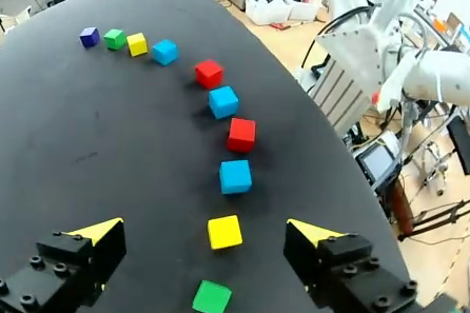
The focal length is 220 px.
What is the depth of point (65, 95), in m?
0.33
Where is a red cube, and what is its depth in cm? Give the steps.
Location: (241, 132)
Edges: (239, 150), (244, 119)
Apparent size = sqrt((244 - 239)**2 + (150 - 119)**2) = 31 px
True size ~ 4.0 cm
Distance from the camera = focal length * true size / apparent size = 220 * 4.0 / 31 = 28.4 cm
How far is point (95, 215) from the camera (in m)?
0.24
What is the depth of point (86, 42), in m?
0.39
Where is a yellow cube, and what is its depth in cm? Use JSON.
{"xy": [222, 229], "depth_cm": 21.3}
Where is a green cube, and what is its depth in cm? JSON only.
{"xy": [211, 299], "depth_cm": 17.7}
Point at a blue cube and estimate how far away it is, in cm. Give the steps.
Location: (234, 173)
Edges: (233, 161), (237, 193)
Apparent size = sqrt((237 - 233)**2 + (193 - 161)**2) = 32 px
True size ~ 3.6 cm
Distance from the camera = focal length * true size / apparent size = 220 * 3.6 / 32 = 24.8 cm
